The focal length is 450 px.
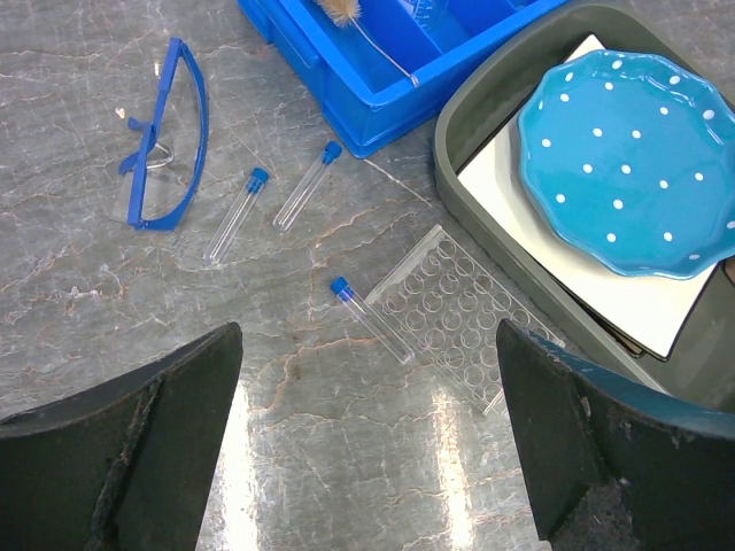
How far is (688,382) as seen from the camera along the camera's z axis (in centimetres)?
37.4

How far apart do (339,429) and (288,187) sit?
0.634 feet

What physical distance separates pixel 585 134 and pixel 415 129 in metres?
0.141

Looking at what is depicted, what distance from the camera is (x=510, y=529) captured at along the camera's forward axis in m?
0.330

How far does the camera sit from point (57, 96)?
0.355 meters

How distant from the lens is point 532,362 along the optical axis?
116 millimetres

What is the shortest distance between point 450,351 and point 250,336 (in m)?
0.153

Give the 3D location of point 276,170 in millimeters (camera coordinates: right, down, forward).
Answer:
(-80, -88, 368)

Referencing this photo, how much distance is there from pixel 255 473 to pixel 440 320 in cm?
17.5

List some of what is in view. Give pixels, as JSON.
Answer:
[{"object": "clear rack", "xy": [459, 333]}]

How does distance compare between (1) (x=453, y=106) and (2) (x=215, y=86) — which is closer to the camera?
(1) (x=453, y=106)

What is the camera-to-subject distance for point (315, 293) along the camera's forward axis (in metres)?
0.349

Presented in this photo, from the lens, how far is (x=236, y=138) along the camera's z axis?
1.213 feet

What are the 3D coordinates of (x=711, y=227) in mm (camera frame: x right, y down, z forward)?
(266, -39, 351)

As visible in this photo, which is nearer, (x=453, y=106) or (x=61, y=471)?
(x=61, y=471)

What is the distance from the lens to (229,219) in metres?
0.352

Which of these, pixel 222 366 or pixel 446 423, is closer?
pixel 222 366

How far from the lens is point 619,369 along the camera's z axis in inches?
12.47
